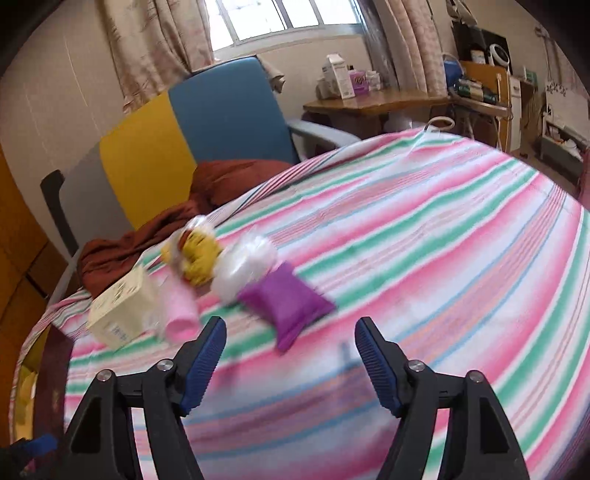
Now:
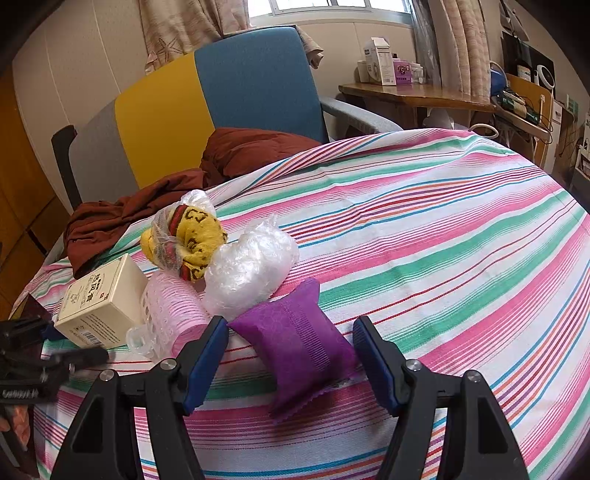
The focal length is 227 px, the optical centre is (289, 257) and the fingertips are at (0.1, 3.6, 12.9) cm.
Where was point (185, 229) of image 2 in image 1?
[188, 249]
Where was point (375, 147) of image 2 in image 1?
[334, 162]
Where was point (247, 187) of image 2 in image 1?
[236, 210]
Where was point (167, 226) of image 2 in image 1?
[176, 247]
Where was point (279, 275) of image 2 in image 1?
[263, 268]
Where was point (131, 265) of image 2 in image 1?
[148, 277]
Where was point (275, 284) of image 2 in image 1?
[263, 272]
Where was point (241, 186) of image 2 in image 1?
[231, 210]
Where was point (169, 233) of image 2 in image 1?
[177, 252]
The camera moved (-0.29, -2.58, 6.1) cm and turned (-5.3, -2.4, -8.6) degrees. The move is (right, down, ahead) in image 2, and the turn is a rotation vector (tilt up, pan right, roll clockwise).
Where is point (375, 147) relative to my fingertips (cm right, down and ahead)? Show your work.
Match in image 1: (334, 162)
Lens distortion: too large to triangulate
Estimated depth ≈ 25.2 cm
Right of the camera ≈ 11.0 cm
Down from the camera ≈ -14.2 cm
Offset = (right, down, depth) - fingertips = (11.0, -14.2, 25.2) - (0.1, 3.6, 12.9) = (10.9, -17.8, 12.3) cm
Between the fingers? no
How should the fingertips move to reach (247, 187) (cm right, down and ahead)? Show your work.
Match in image 1: (236, 210)
Lens distortion: small
With the camera's turn undone = (236, 210) rotated by (5.3, 2.4, 8.6) degrees = (254, 181)
Disparity in x = 254 - 247 = 7 px, too small to triangulate
Estimated depth ≈ 24.9 cm
Right of the camera ≈ -4.8 cm
Down from the camera ≈ -8.1 cm
Offset = (right, down, depth) - fingertips = (-4.8, -8.1, 24.9) - (0.1, 3.6, 12.9) = (-4.9, -11.7, 12.0) cm
Between the fingers? no
